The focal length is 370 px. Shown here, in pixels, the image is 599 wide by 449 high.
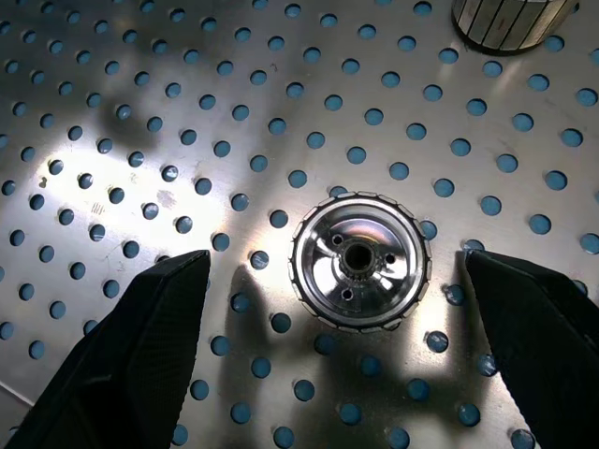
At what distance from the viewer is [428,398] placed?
0.11 metres

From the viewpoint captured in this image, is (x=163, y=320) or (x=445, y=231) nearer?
(x=163, y=320)

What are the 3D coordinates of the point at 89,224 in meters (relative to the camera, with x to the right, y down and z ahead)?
(-0.074, 0.000, 0.135)

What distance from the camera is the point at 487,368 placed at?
0.10 metres

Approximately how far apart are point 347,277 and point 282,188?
0.04 m

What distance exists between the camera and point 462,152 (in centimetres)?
12.1

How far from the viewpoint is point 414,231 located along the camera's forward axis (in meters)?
0.11

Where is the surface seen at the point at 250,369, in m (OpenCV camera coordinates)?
(-0.013, 0.045, 0.115)

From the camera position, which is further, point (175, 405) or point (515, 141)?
point (515, 141)

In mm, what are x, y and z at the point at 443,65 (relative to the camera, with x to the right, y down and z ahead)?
(54, -56, 128)

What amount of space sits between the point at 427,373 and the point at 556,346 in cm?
4.8

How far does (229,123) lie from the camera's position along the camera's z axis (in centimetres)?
13.6

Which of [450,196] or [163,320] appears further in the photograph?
[450,196]

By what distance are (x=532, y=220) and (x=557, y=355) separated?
60 millimetres

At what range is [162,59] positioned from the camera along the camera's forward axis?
5.78 inches

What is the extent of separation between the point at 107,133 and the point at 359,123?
0.10m

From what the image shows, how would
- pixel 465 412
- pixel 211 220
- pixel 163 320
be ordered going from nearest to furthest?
pixel 163 320 → pixel 465 412 → pixel 211 220

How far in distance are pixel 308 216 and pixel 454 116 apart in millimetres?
60

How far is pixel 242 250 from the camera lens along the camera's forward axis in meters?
0.12

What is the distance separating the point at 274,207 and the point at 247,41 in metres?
0.07

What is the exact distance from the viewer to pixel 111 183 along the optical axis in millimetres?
137

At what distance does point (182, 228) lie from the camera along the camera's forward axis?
13.0 centimetres

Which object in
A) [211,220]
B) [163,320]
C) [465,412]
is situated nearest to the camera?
[163,320]
